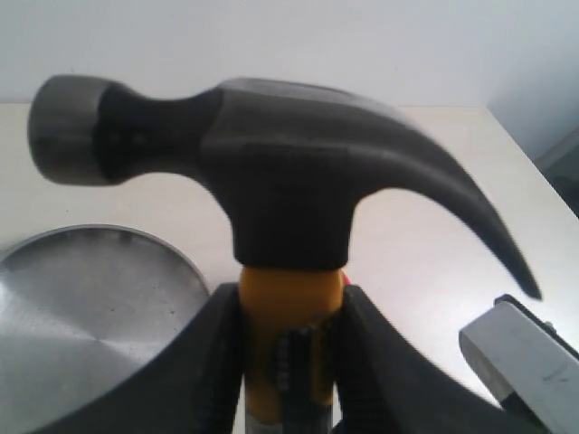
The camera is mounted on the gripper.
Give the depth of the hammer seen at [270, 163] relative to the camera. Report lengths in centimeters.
Approximately 8.4 cm
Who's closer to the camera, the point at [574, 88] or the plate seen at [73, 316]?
The plate seen at [73, 316]
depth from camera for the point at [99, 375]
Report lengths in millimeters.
Approximately 358 mm
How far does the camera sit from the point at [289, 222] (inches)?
Approximately 3.6 in
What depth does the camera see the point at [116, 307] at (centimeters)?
Approximately 39.3 cm
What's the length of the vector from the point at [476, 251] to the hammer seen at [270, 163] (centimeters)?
Approximately 64.7 cm
